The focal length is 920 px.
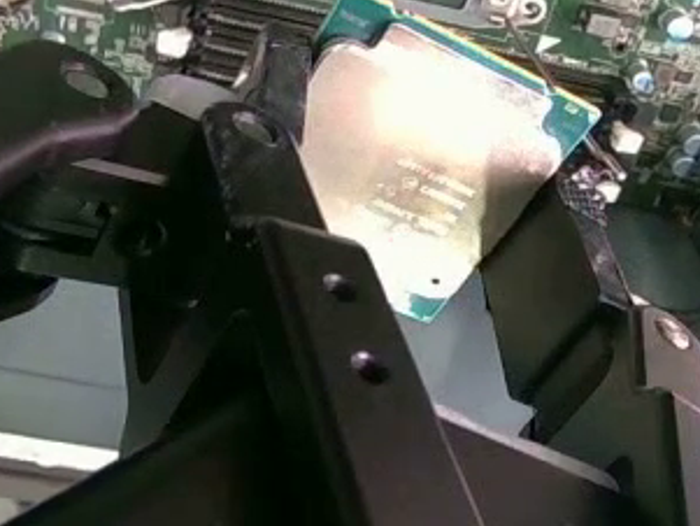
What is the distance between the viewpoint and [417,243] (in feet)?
0.502

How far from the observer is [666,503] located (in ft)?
0.295

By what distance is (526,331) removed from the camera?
0.141 meters

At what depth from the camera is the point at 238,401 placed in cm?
8.2

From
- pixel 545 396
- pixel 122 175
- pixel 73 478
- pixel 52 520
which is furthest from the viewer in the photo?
pixel 73 478

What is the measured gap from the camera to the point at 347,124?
141 millimetres

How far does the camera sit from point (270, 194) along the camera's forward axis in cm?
10.3

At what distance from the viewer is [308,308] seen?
0.084 m

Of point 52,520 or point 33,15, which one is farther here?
point 33,15

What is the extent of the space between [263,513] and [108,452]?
0.125 metres

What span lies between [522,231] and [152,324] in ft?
0.218

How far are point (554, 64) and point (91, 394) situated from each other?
0.178 metres

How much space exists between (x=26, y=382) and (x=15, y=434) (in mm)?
16

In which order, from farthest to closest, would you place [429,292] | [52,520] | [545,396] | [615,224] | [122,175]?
[615,224] > [429,292] > [545,396] > [122,175] > [52,520]

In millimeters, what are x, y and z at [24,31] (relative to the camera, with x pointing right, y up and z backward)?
(-105, 75, -292)

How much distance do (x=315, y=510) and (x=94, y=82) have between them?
58mm

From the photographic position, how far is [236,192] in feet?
0.328

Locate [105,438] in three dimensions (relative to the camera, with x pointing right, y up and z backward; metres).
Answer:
(-0.050, -0.036, -0.192)

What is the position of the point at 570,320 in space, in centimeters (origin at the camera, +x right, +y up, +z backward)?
(3.1, -0.8, -13.2)

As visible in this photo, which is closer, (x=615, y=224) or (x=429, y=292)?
(x=429, y=292)

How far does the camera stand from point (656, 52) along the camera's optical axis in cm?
29.1

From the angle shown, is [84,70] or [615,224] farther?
[615,224]

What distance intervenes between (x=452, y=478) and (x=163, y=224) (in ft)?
0.174
